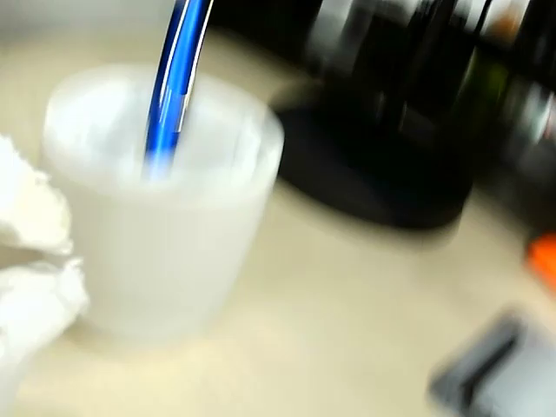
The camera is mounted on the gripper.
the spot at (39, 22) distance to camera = 39.7 cm
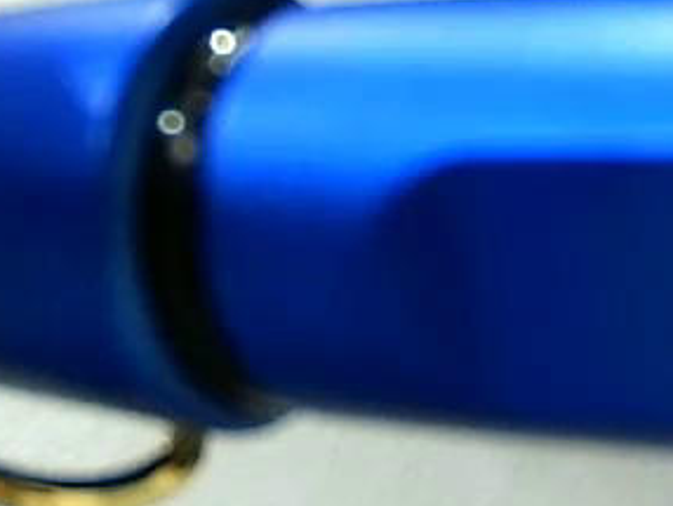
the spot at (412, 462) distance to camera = 49.4 cm
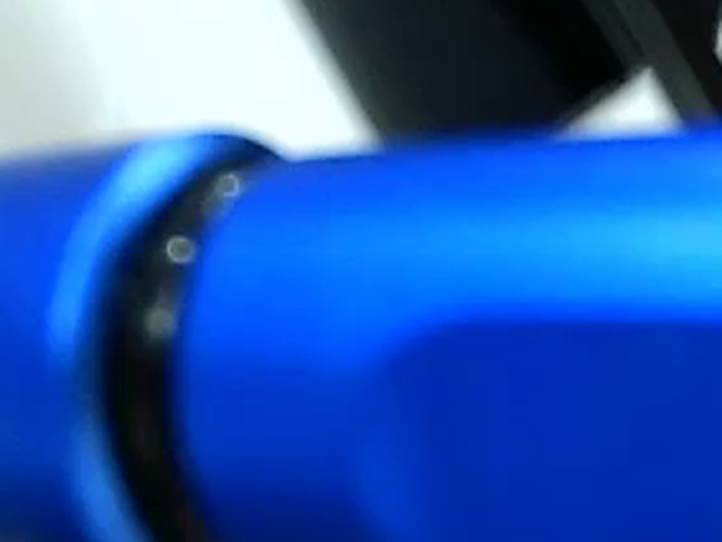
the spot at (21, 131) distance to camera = 63.2 cm
